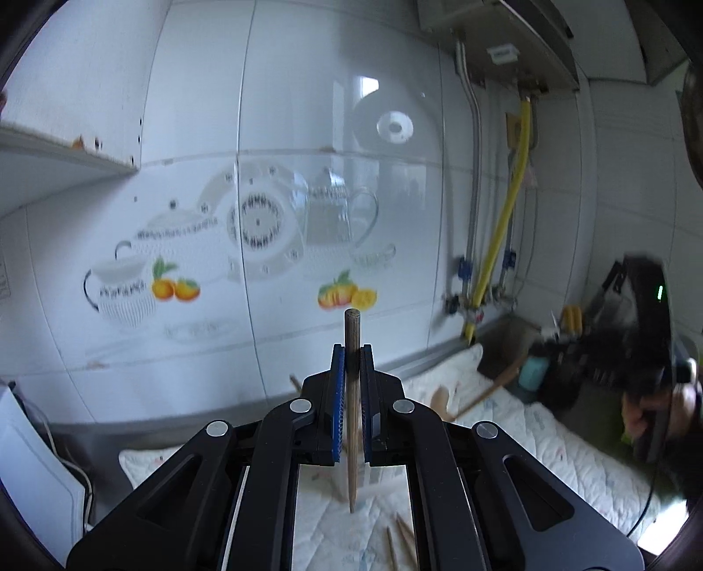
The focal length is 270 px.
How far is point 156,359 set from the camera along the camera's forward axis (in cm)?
28.8

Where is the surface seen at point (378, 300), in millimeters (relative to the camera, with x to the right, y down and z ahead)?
(39, 26, 439)

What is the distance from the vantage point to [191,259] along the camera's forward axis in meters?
0.284

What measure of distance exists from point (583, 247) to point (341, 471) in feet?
2.280

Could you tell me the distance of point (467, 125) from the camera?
16.61 inches

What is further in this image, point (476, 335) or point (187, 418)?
point (476, 335)

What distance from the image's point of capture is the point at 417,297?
1.573ft

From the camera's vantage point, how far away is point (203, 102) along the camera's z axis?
22.9cm

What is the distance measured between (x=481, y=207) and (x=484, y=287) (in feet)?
0.563

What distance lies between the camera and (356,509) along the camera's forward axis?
301 millimetres

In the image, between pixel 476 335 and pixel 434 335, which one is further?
pixel 476 335

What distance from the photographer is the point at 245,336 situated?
34.7 centimetres

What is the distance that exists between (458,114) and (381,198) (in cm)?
24.5

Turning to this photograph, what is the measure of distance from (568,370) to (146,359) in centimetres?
80.1

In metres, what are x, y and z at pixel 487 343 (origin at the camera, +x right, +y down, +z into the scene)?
(0.340, 0.151, 0.620)

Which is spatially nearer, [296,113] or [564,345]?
[564,345]

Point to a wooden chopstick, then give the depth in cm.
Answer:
(352, 408), 11.5 cm

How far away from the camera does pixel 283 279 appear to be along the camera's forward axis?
1.153ft
